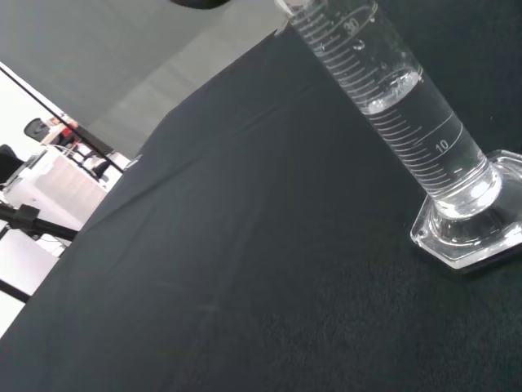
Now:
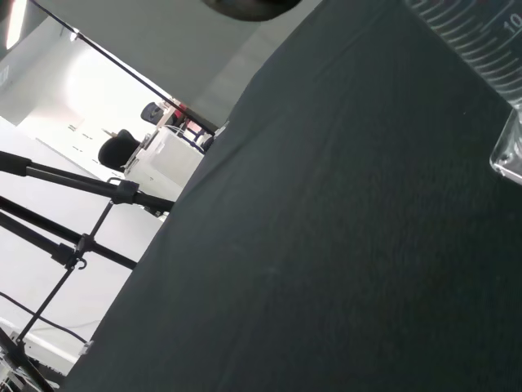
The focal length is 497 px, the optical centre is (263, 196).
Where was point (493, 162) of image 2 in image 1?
[412, 236]
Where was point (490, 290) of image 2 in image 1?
[413, 335]
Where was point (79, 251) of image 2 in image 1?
out of view
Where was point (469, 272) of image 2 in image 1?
[396, 320]
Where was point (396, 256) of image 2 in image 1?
[334, 303]
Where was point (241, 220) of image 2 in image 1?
[168, 259]
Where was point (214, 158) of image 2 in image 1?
[126, 191]
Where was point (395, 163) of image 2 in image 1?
[327, 224]
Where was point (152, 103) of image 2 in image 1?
[38, 119]
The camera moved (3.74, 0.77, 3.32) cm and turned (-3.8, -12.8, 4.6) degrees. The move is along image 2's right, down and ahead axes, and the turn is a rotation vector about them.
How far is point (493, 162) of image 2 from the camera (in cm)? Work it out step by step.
Same point in image 1: (412, 236)
Lens distortion: small
With the camera's turn undone = (412, 236) rotated by (3.8, 12.8, -4.6) degrees = (545, 187)
Parallax in x = 545 − 493 = 52 px
Pixels from centre = 545 − 263 = 282 px
Depth = (focal length × move right − pixels from centre × move ahead) ÷ parallax = (497 × 3.74 − 282 × 3.32) ÷ 52 = (1858.78 − 936.24) ÷ 52 = 922.54 ÷ 52 = 17.7 cm
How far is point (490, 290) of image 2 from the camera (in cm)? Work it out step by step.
Same point in image 1: (413, 335)
Lens distortion: small
With the camera's turn undone = (413, 335) rotated by (3.8, 12.8, -4.6) degrees = (552, 294)
Parallax in x = 552 − 490 = 62 px
Pixels from centre = 552 − 263 = 289 px
Depth = (focal length × move right − pixels from centre × move ahead) ÷ parallax = (497 × 3.74 − 289 × 3.32) ÷ 62 = (1858.78 − 959.48) ÷ 62 = 899.3 ÷ 62 = 14.5 cm
